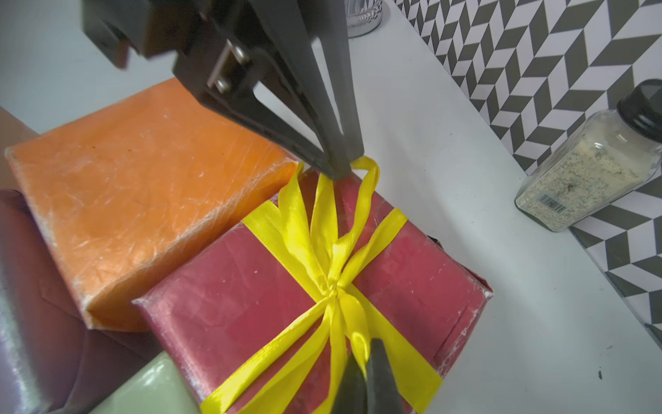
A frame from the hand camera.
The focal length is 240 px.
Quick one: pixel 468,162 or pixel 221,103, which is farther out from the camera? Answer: pixel 468,162
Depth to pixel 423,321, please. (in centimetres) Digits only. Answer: 11.7
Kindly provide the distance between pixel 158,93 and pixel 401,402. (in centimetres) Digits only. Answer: 23.4
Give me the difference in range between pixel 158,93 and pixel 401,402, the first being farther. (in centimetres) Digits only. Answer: 12.9
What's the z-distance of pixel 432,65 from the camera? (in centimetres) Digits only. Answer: 38.2
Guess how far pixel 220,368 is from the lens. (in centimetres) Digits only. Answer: 10.7
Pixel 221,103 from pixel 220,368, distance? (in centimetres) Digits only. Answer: 11.6
